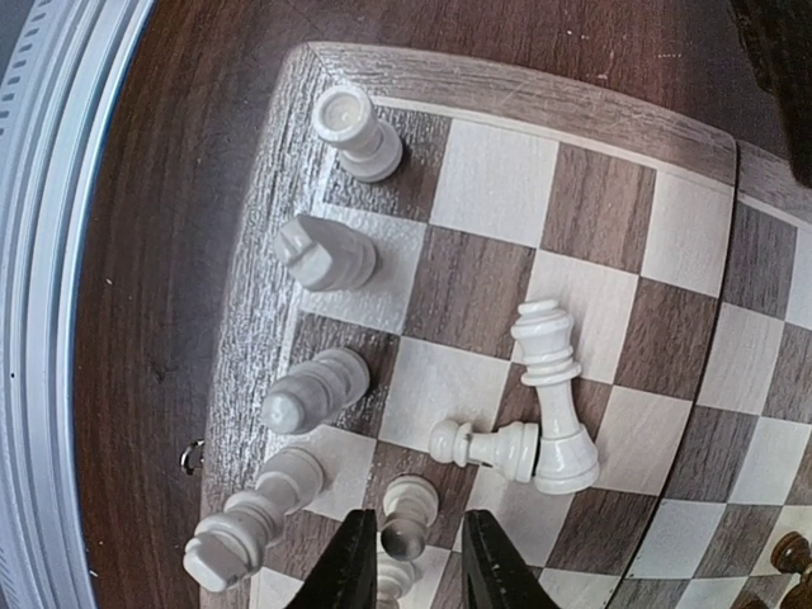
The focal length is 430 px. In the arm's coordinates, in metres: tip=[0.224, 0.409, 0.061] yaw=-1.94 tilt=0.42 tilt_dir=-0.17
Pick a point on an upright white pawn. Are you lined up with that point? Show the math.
Upright white pawn: pixel (409, 514)
Going straight down, the gripper lands at: (419, 531)
Error right in the picture ~ -0.004 m
Error up in the picture ~ 0.001 m
Picture right, in the arm's axes = (cos(yaw), sin(yaw)) = (cos(-1.94), sin(-1.94)) = (-0.361, -0.933)
Picture up, in the arm's axes = (-sin(yaw), cos(yaw)) = (0.933, -0.361)
Move = error right * picture right + error up * picture up = -0.004 * (-0.361, -0.933) + 0.001 * (0.933, -0.361) = (0.002, 0.003) m
Goal = tip + move = (0.224, 0.409) + (0.002, 0.003) = (0.226, 0.412) m
Distance to move = sqrt(0.002**2 + 0.003**2) = 0.004 m
Lined up (within 0.02 m)? 0.004 < 0.02, so yes
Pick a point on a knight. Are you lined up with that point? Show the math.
Knight: pixel (327, 251)
Going straight down, the gripper lands at: (419, 531)
Error right in the picture ~ -0.015 m
Error up in the picture ~ 0.064 m
Picture right, in the arm's axes = (cos(yaw), sin(yaw)) = (cos(-1.94), sin(-1.94)) = (-0.361, -0.933)
Picture up, in the arm's axes = (-sin(yaw), cos(yaw)) = (0.933, -0.361)
Move = error right * picture right + error up * picture up = -0.015 * (-0.361, -0.933) + 0.064 * (0.933, -0.361) = (0.065, -0.009) m
Goal = tip + move = (0.224, 0.409) + (0.065, -0.009) = (0.289, 0.400) m
Distance to move = sqrt(0.065**2 + (-0.009)**2) = 0.066 m
Lined up (within 0.02 m)? 0.066 >= 0.02, so no
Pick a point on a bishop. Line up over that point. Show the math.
Bishop: pixel (315, 390)
Going straight down, the gripper lands at: (419, 531)
Error right in the picture ~ -0.020 m
Error up in the picture ~ 0.037 m
Picture right, in the arm's axes = (cos(yaw), sin(yaw)) = (cos(-1.94), sin(-1.94)) = (-0.361, -0.933)
Picture up, in the arm's axes = (-sin(yaw), cos(yaw)) = (0.933, -0.361)
Move = error right * picture right + error up * picture up = -0.020 * (-0.361, -0.933) + 0.037 * (0.933, -0.361) = (0.042, 0.005) m
Goal = tip + move = (0.224, 0.409) + (0.042, 0.005) = (0.266, 0.414) m
Distance to move = sqrt(0.042**2 + 0.005**2) = 0.042 m
Already lined up (within 0.02 m)? 0.042 >= 0.02, so no
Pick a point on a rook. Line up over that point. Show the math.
Rook: pixel (357, 133)
Going straight down, the gripper lands at: (419, 531)
Error right in the picture ~ -0.011 m
Error up in the picture ~ 0.089 m
Picture right, in the arm's axes = (cos(yaw), sin(yaw)) = (cos(-1.94), sin(-1.94)) = (-0.361, -0.933)
Picture up, in the arm's axes = (-sin(yaw), cos(yaw)) = (0.933, -0.361)
Move = error right * picture right + error up * picture up = -0.011 * (-0.361, -0.933) + 0.089 * (0.933, -0.361) = (0.087, -0.022) m
Goal = tip + move = (0.224, 0.409) + (0.087, -0.022) = (0.311, 0.387) m
Distance to move = sqrt(0.087**2 + (-0.022)**2) = 0.090 m
Already lined up (within 0.02 m)? 0.090 >= 0.02, so no
